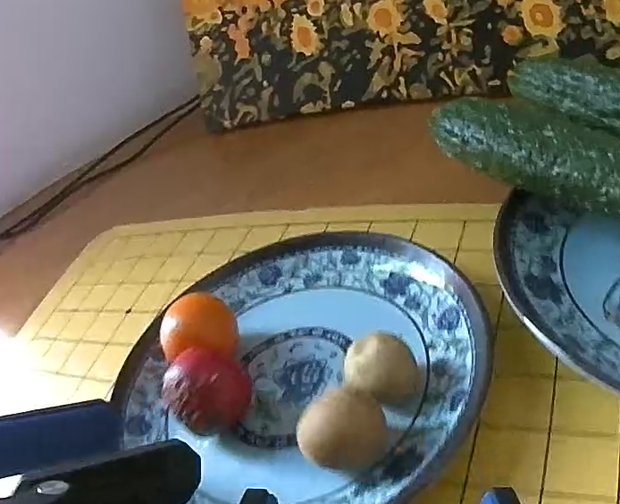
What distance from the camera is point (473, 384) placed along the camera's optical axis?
0.16 metres

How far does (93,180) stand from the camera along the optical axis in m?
0.49

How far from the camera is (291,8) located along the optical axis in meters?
0.40

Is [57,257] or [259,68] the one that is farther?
[259,68]

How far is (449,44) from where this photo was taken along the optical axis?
36.3 centimetres

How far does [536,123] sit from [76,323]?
0.842 feet

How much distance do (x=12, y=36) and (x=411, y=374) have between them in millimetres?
507

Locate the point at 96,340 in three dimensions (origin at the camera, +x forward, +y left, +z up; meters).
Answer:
(0.274, 0.114, -0.042)

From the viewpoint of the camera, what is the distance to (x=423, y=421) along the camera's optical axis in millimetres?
166

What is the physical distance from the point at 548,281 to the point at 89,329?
0.23 meters

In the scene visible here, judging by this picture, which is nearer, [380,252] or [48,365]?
[380,252]

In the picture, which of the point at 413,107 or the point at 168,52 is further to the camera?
the point at 168,52

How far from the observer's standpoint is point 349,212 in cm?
28.9

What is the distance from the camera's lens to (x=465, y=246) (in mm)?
238

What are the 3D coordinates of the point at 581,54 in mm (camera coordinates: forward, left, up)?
(328, -177, 144)

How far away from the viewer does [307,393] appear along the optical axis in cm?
19.3

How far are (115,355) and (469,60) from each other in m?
0.29

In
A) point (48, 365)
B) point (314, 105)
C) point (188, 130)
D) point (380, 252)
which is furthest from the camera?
point (188, 130)

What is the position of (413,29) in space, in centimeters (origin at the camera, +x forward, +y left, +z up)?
(36.9, -6.8, 16.3)

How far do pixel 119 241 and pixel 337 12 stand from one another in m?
0.22

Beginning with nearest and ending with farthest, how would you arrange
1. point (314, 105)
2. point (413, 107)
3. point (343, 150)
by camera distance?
point (343, 150), point (413, 107), point (314, 105)

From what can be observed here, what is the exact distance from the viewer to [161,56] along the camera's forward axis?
0.51 m

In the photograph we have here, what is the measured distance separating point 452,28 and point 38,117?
398 mm
